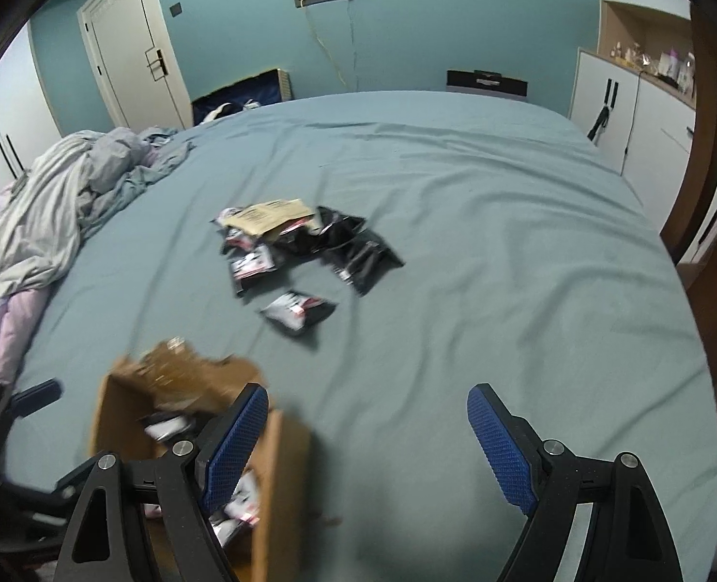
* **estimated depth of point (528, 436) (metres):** 0.07
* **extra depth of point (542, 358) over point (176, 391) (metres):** 0.05
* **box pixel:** (270, 463)
